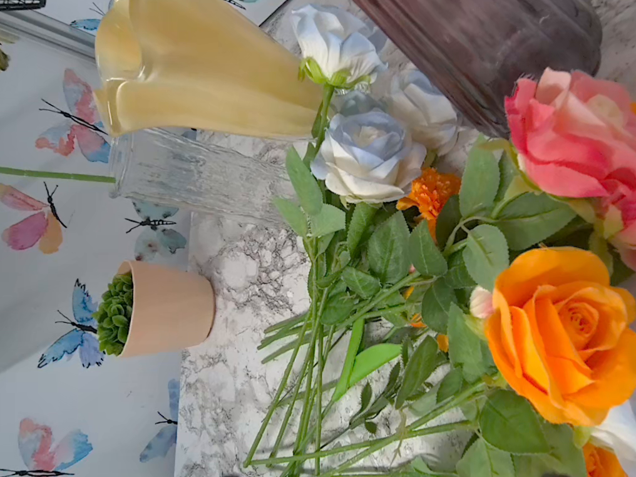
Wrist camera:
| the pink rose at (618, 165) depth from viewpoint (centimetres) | 18.3 |
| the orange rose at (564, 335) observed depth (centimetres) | 16.8 |
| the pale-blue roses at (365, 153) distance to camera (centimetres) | 29.4 |
